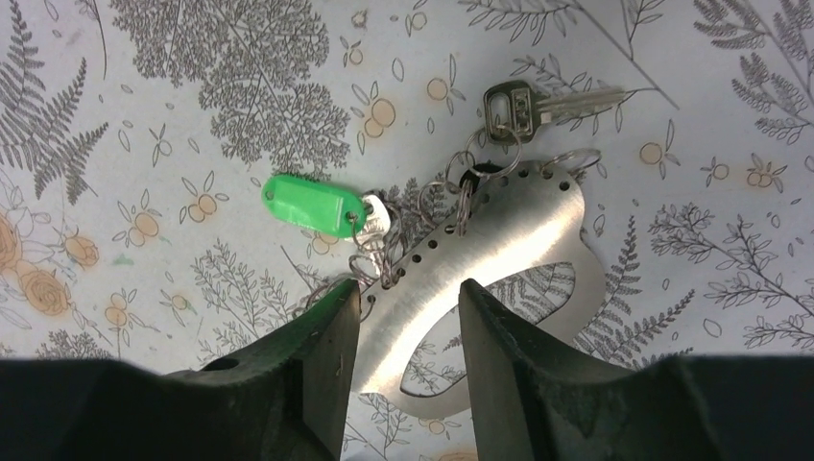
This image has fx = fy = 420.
### The gripper needs to line up with the green tag; what side-to-side move does that take?
(1) 4.1 cm to the left (2) 4.1 cm to the right
1

### From this vantage point, how far off is the green tag?
(1) 18.3 cm (2) 10.6 cm (3) 6.1 cm (4) 31.7 cm
1

